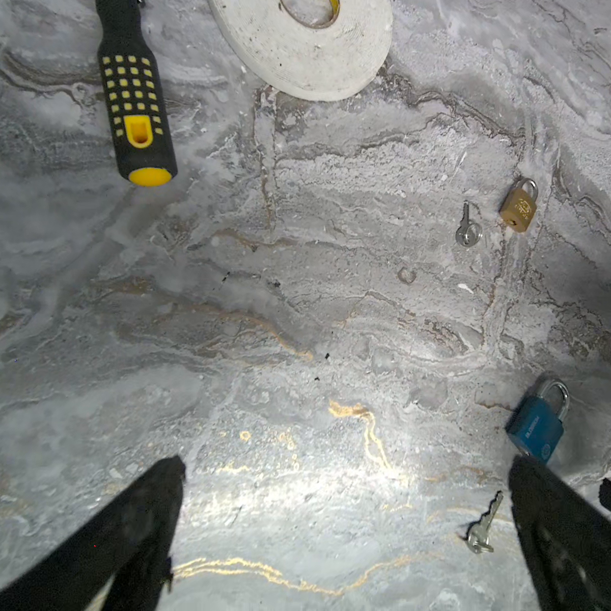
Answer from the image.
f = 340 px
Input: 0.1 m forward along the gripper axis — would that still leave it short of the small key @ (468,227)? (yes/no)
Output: Yes.
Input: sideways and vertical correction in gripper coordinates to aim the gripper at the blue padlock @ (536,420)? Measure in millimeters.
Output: 140 to the right and 107 down
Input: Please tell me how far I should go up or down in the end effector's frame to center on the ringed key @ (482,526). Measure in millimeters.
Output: 162 down
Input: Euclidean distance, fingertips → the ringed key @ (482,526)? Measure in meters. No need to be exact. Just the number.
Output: 0.21
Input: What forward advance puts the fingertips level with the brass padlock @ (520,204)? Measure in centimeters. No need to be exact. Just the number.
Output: 20
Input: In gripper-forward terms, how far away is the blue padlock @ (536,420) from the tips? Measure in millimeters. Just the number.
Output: 120
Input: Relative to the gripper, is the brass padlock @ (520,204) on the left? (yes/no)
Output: No.
